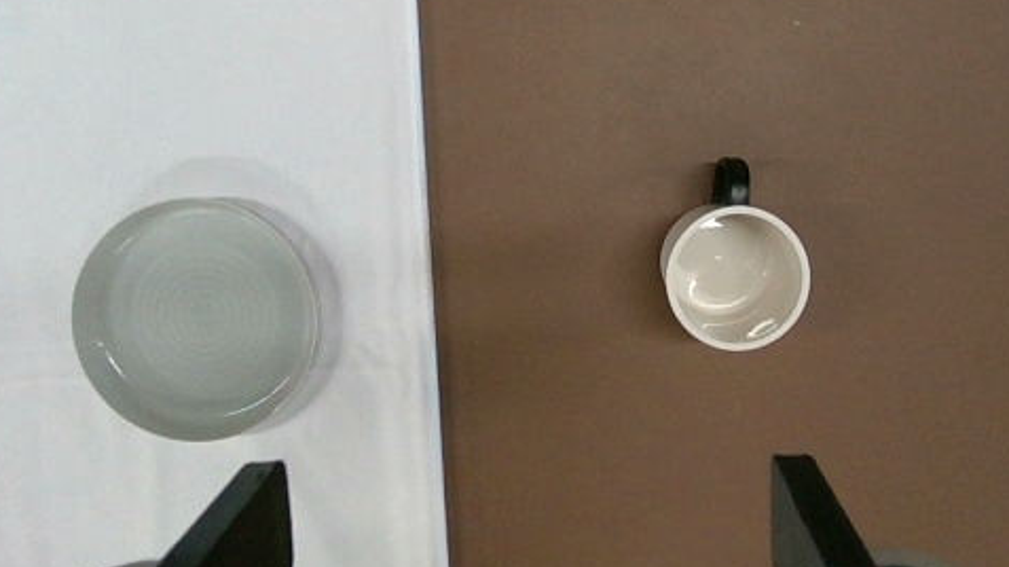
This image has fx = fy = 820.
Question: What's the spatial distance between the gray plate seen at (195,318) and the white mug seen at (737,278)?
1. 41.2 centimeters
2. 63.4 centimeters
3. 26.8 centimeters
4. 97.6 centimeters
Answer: 1

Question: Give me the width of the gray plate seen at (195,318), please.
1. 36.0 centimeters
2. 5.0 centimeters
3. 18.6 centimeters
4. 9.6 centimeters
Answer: 3

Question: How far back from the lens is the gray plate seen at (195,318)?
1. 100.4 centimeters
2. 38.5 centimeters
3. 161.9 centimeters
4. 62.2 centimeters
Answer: 4

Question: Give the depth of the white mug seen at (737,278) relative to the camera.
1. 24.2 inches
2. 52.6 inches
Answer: 1

